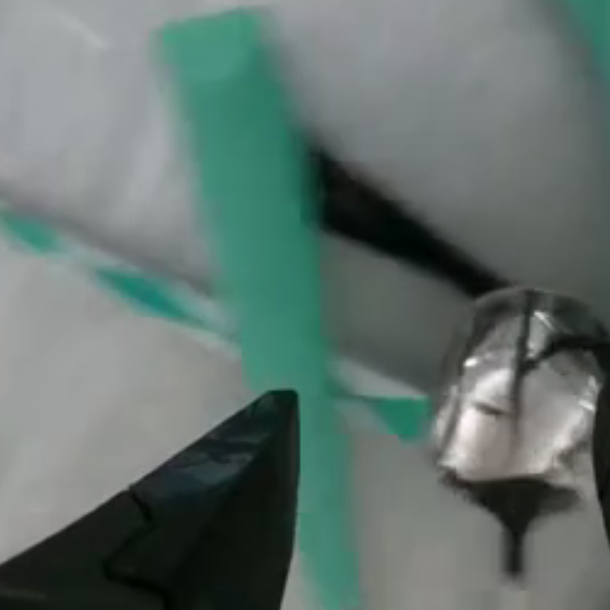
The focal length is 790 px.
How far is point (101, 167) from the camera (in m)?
0.15
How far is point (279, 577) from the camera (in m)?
0.09
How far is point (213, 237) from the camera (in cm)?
13.1
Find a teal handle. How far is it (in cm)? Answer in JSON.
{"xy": [215, 52], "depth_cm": 12.3}
